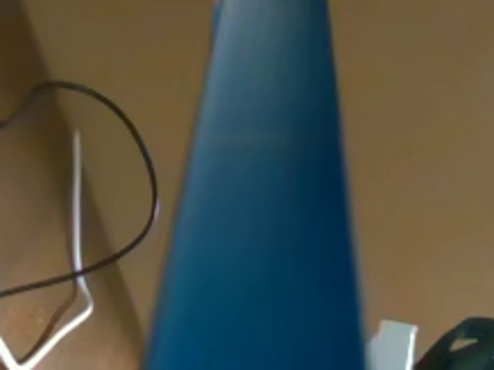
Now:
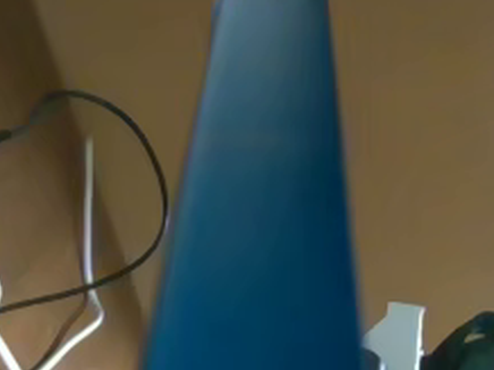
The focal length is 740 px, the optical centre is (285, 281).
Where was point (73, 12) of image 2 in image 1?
[59, 5]
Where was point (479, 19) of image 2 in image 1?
[460, 10]
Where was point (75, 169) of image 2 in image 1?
[64, 161]
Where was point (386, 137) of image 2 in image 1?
[370, 127]
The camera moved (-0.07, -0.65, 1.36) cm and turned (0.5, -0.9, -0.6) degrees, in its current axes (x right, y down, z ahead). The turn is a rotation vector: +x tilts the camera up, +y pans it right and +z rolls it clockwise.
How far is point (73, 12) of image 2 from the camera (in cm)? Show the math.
Match in image 1: (59, 5)
Lens distortion: small
With the camera's turn undone = (59, 5) rotated by (-0.5, 0.9, 0.6) degrees = (75, 11)
Disparity in x = 75 − 73 = 2 px, too small to triangulate
Depth by eye ≈ 86.1 cm
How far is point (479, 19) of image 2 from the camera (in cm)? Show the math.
Match in image 1: (460, 10)
Lens distortion: small
With the camera's turn undone = (460, 10) rotated by (-0.5, 0.9, 0.6) degrees = (475, 18)
Disparity in x = 475 − 479 = -4 px, too small to triangulate
Depth by eye ≈ 80.4 cm
